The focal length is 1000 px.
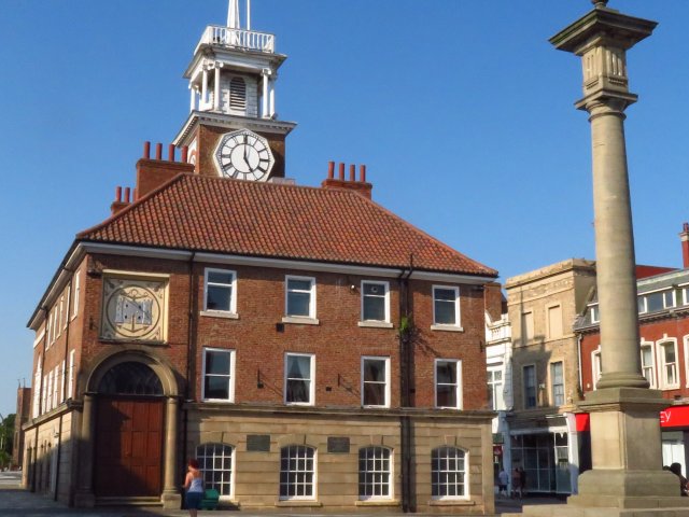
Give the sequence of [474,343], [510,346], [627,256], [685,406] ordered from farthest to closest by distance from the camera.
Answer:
[510,346] → [685,406] → [474,343] → [627,256]

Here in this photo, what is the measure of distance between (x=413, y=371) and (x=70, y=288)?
11732 mm

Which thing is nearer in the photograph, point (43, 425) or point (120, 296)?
point (120, 296)

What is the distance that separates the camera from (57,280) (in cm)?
3606

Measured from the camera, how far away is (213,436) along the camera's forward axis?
29979 millimetres

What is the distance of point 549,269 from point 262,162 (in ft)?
52.1

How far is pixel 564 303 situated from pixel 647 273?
872 cm

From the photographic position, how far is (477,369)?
34.0 m

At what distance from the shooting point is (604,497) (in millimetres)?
17666

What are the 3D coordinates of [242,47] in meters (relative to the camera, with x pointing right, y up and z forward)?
(-4.34, 8.97, 42.52)

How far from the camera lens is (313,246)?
109 ft

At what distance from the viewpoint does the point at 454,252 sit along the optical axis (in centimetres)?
3536

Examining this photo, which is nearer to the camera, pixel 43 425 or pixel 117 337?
pixel 117 337

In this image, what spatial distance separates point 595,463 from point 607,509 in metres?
1.35

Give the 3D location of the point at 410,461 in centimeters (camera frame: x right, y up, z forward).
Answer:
(212, -651, 3211)

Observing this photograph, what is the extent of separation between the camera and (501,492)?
163 ft

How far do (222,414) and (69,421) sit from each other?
14.9 feet

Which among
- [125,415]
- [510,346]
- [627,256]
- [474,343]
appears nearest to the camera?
[627,256]

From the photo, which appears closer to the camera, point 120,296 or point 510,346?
point 120,296

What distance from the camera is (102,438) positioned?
94.1 ft

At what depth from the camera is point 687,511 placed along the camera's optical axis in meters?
17.1

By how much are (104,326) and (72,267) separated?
411cm

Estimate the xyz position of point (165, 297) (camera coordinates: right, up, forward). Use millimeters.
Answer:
(-5462, -1196, 30342)
